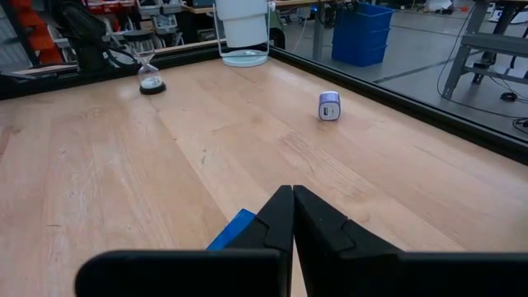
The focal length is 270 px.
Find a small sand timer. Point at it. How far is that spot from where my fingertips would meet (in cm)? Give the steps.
Where the fingertips would meet: at (291, 195), depth: about 10.9 cm
Small sand timer: at (138, 38), depth: about 43.2 cm
Forward = object depth - fingertip depth = 43.2 - 10.9 = 32.3 cm
Right of the fingertips: about -21.7 cm
Down from the fingertips: about -20.0 cm
Total distance = sqrt(forward^2 + right^2 + down^2) = sqrt(32.3^2 + (-21.7)^2 + (-20.0)^2) = 43.8 cm
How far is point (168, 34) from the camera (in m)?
1.94
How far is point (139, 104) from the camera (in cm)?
44.2
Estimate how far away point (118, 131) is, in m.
0.37
